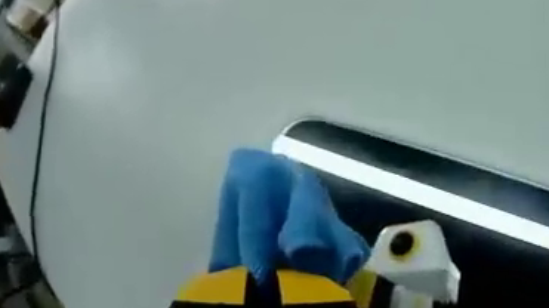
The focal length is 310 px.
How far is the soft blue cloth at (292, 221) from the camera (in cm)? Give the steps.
Actual size ≈ 5.4 cm
Opposite edges: (219, 211), (354, 231)
Size in the image = √((354 - 219)² + (231 - 211)²) = 136 px
Depth = focal length · actual size / size in the image = 310 · 5.4 / 136 = 12.3 cm
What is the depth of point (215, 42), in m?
0.21
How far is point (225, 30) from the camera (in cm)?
21.2
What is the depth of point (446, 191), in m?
0.11
